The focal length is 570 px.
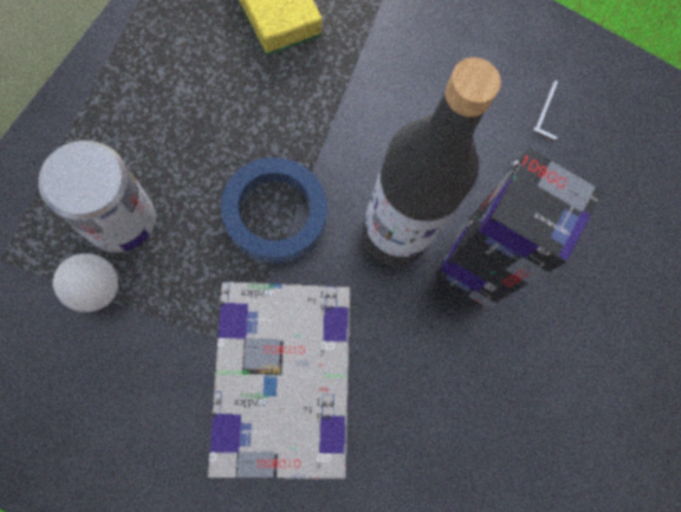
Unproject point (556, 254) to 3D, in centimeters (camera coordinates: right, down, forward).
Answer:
(16.8, 0.0, 43.7)

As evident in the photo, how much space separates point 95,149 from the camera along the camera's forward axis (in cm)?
52.1

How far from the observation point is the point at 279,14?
66.3cm

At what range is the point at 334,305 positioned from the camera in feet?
1.907

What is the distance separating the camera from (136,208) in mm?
554

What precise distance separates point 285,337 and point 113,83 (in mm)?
348

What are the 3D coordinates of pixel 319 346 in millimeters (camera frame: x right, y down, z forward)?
(-20, 91, 569)

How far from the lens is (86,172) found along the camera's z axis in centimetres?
51.4

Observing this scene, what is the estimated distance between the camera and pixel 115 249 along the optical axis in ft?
1.945

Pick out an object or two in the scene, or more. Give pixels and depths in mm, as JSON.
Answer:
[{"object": "book", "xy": [280, 382], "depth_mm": 557}, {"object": "ball", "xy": [85, 282], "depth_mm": 543}]

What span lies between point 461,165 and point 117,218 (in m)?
0.313

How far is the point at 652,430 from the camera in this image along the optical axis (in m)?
0.597

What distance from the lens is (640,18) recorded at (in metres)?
1.610
